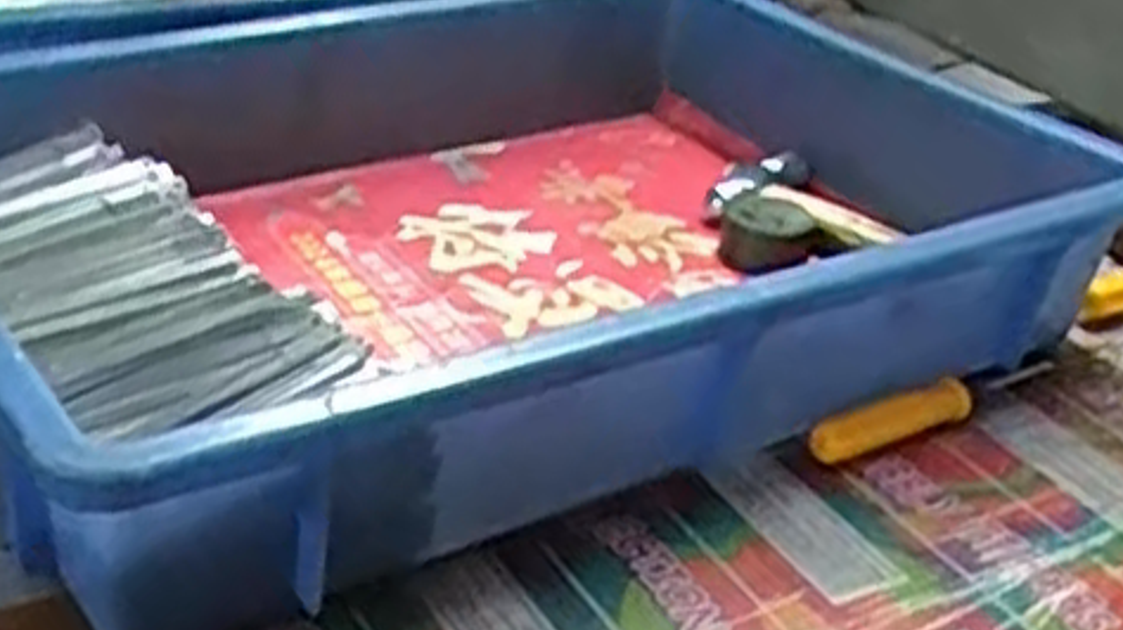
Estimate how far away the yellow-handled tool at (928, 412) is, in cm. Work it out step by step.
Edges: (807, 450), (1052, 362)
True span across the line of sight ≈ 9.3 cm
Span in pixels = √((1052 − 807)² + (450 − 362)²) = 260 px
Focal length ≈ 1430 px
Depth = focal length × true span / span in pixels = 1430 × 9.3 / 260 = 51.2 cm
